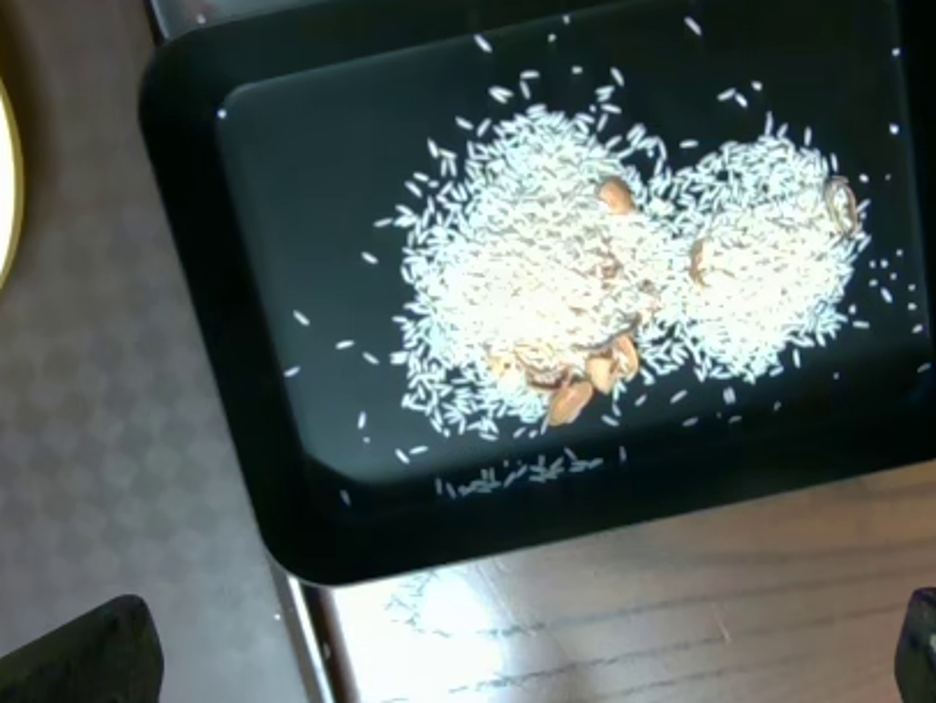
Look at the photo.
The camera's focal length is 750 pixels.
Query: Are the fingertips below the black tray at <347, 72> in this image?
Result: yes
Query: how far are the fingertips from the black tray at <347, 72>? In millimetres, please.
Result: 232
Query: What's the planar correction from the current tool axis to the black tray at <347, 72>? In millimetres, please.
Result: 60 to the left, then 62 up
